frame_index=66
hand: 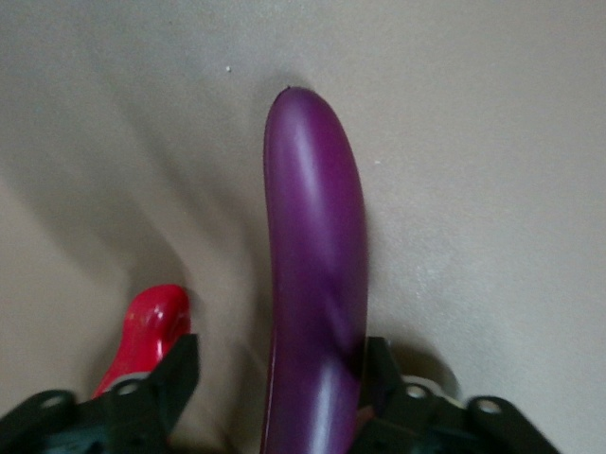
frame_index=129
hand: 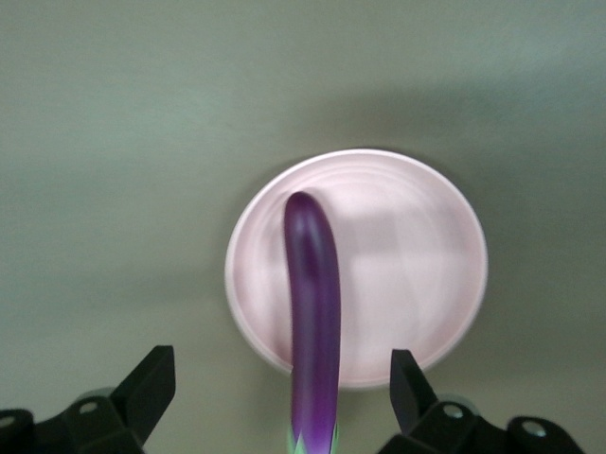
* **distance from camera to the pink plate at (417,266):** 29.7 cm.
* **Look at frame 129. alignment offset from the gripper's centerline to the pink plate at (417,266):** 10.1 cm to the right, 2.2 cm up.
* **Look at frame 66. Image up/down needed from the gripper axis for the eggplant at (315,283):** Up.
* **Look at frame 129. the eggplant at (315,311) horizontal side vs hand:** Right.
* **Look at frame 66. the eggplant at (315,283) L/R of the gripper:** Right.
